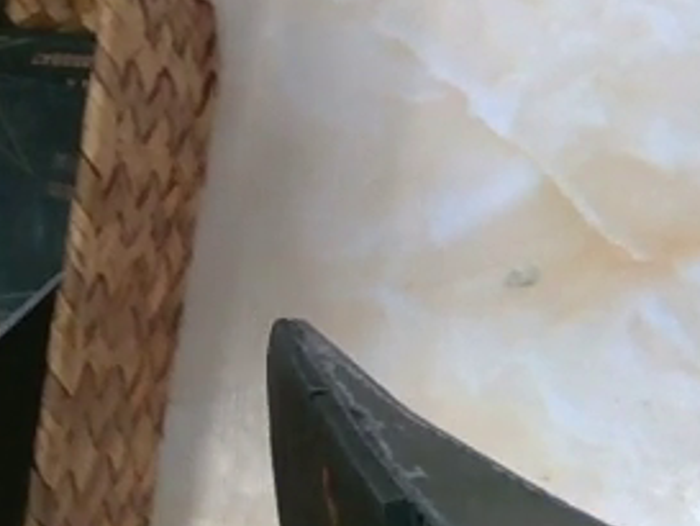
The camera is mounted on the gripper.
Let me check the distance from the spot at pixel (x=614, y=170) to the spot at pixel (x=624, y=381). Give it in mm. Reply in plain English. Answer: Looks like 43 millimeters.
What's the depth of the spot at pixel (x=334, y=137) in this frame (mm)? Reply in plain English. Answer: 243 millimeters, roughly.
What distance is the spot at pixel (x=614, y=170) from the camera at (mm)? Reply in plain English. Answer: The camera is 241 millimeters from the spot at pixel (x=614, y=170).
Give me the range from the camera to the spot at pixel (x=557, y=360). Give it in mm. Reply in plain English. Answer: It's about 243 millimeters away.
